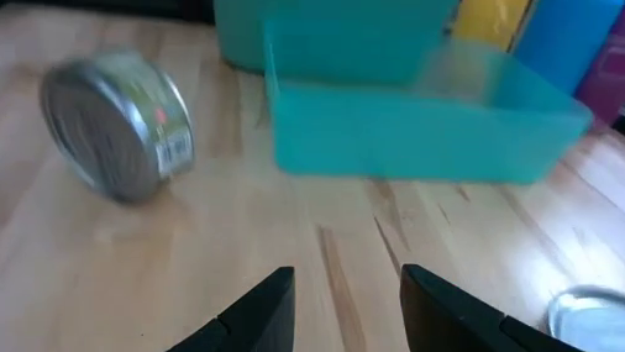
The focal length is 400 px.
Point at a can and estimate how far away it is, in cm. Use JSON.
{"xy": [114, 109], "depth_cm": 20.4}
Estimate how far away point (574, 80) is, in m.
0.41
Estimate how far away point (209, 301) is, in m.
0.20
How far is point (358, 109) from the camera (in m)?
0.27
